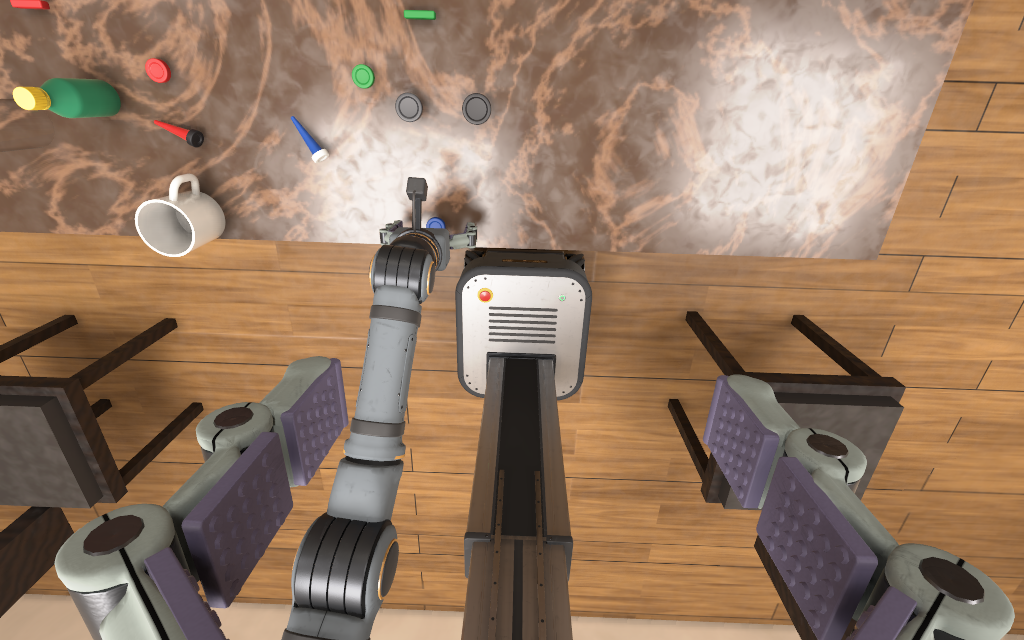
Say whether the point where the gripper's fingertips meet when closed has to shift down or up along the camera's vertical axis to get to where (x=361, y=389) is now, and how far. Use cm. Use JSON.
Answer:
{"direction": "down", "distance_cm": 5.5}

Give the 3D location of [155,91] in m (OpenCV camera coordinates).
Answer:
(-0.550, -0.353, 0.725)

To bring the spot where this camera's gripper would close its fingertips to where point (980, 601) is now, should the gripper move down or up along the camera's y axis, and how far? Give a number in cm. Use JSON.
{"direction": "down", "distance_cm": 1.9}

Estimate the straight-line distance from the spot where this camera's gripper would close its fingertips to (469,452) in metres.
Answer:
1.941

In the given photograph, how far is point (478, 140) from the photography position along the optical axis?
74.4cm

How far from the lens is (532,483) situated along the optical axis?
1003mm

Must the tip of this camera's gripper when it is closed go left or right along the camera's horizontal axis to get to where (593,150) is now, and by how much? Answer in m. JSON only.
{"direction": "right", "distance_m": 0.126}

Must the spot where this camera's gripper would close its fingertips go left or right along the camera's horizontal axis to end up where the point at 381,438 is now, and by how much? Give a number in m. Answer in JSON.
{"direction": "left", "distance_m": 0.147}

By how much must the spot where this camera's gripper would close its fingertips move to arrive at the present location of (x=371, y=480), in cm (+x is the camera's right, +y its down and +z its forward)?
(-15.3, 14.7, 36.0)

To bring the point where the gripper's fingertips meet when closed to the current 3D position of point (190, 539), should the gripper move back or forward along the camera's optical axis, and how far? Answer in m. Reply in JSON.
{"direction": "back", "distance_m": 0.057}

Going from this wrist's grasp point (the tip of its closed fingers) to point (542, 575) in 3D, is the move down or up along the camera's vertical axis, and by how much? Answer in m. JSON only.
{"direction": "down", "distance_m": 0.416}

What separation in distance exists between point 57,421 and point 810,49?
77.22 inches

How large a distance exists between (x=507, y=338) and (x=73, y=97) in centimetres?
107.8

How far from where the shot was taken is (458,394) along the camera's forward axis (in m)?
1.867

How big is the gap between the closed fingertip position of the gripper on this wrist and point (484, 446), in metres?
1.009

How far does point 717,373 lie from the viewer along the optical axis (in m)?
1.797

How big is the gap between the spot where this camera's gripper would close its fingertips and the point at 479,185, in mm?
684

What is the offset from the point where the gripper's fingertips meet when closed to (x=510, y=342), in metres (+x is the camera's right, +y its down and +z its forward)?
(-0.009, 0.048, 1.341)

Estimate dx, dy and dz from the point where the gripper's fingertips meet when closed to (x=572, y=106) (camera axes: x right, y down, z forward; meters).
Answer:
(0.089, -0.350, 0.582)

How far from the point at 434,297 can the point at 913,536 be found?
240.7 cm
